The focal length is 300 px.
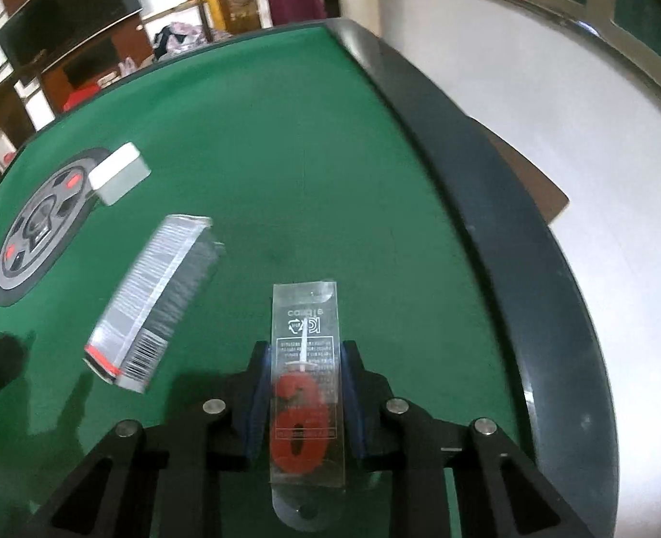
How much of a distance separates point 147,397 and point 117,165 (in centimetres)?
18.8

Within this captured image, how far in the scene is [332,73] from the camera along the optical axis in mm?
276

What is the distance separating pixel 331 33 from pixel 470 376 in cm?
49.0

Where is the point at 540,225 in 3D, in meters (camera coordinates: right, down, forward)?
(0.127, -0.027, 0.146)

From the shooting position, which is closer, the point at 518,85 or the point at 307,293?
the point at 307,293

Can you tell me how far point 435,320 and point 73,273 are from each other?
0.809ft

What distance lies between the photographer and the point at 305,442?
3.56 inches

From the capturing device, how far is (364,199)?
0.560 feet

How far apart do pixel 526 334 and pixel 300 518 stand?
0.123 metres

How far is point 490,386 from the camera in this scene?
0.111 m

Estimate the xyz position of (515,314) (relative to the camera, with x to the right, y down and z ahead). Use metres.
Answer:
(0.089, 0.021, 0.121)

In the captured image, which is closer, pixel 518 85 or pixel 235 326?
pixel 235 326

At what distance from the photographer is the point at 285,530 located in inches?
3.31

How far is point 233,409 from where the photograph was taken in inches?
2.97

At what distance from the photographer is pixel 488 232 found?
14.5 centimetres

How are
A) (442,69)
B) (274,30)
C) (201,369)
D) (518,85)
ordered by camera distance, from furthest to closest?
1. (442,69)
2. (518,85)
3. (274,30)
4. (201,369)

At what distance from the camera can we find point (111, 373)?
96 mm

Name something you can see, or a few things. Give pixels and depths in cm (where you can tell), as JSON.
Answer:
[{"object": "green felt table", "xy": [271, 150], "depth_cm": 20.5}, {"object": "clear candle packet", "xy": [306, 343]}, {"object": "long silver box", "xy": [150, 304], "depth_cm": 11.4}, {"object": "red number candle", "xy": [306, 400], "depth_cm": 9.8}]
